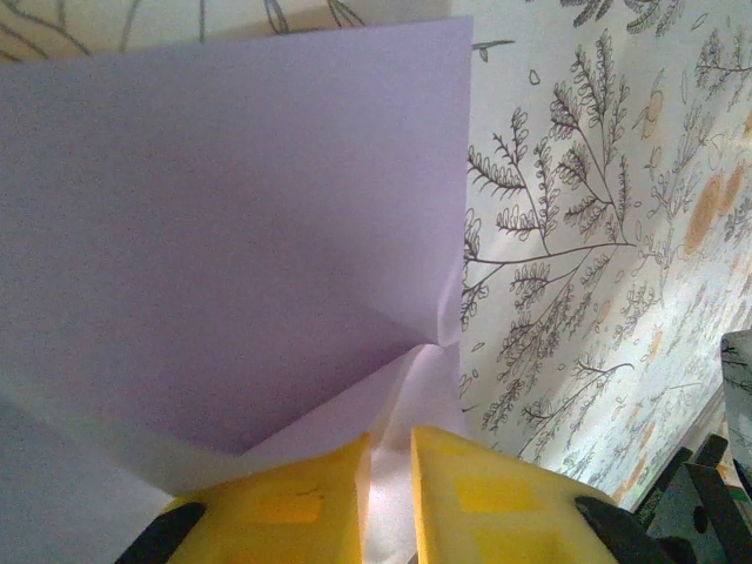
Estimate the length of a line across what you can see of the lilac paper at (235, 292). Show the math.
True size ≈ 5.7 cm
Edges: (235, 44), (235, 450)
Size in pixels = 450 - 44 = 406 px
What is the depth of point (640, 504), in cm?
39.5
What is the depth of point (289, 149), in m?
0.06
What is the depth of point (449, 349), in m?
0.10
